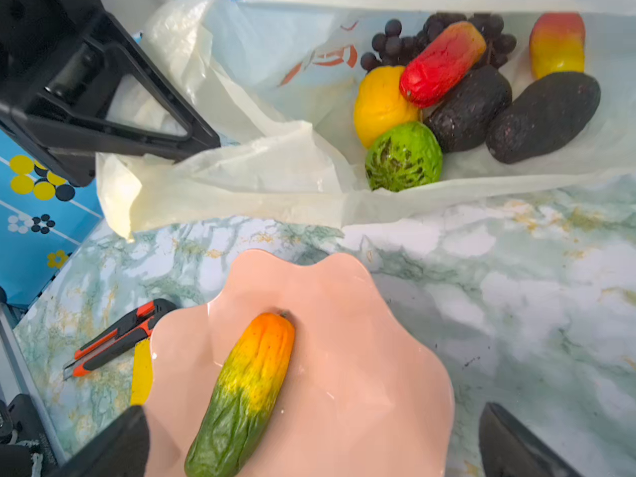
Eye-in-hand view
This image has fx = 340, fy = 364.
Subtracting the depth of the spot at pixel 534,414 from that of the spot at pixel 495,186 gives 0.066 metres.
The depth offset of the spot at pixel 300,463 relative to the spot at pixel 100,119 is 0.103 metres.
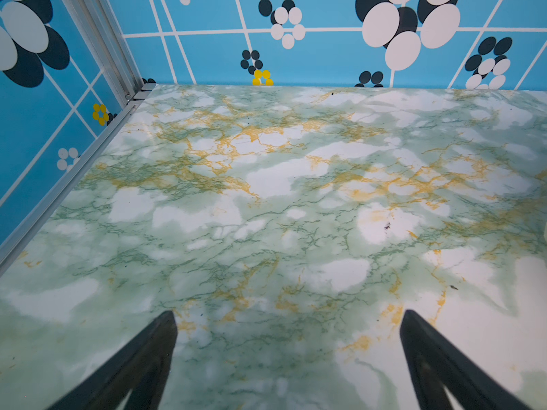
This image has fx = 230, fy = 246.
Subtracting the depth of the spot at pixel 433,235 from that of the spot at pixel 292,17 gives 0.137 metres.
